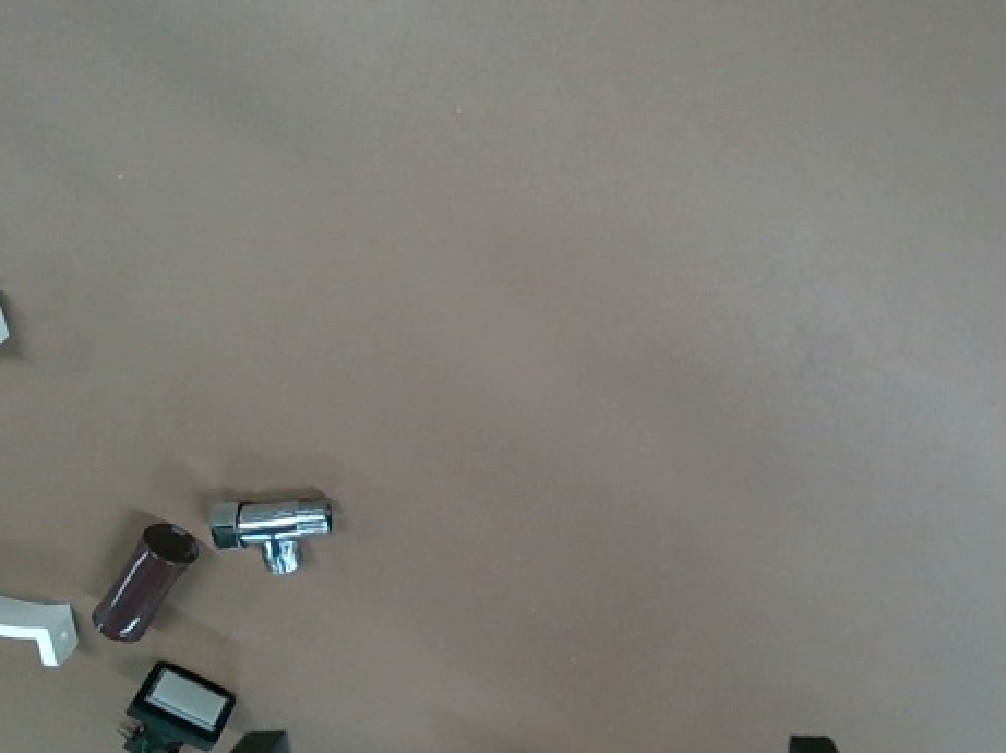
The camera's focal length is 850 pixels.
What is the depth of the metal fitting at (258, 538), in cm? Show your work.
Real size ≈ 5.0 cm
Opposite edges: (212, 541), (313, 535)
Size in the image = √((313 − 212)² + (541 − 535)²) = 101 px
Distance = focal length × real size / size in the image = 850 × 5.0 / 101 = 42.1 cm
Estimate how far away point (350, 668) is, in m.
0.496
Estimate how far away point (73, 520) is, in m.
0.442
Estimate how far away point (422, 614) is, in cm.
48.4
